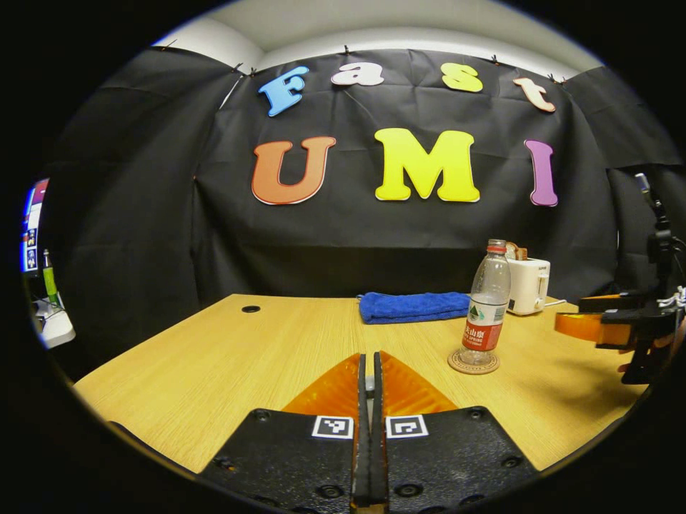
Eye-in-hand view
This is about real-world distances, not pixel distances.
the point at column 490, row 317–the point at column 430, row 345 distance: 144 mm
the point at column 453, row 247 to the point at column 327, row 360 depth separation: 309 mm
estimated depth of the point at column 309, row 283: 726 mm
